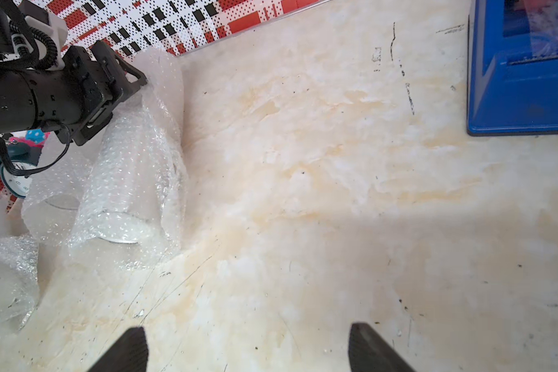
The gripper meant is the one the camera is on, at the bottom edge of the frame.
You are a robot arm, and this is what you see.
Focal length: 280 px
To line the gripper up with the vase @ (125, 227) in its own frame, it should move 118 mm to the left and 61 mm down.
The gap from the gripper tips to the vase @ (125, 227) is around 210 mm.
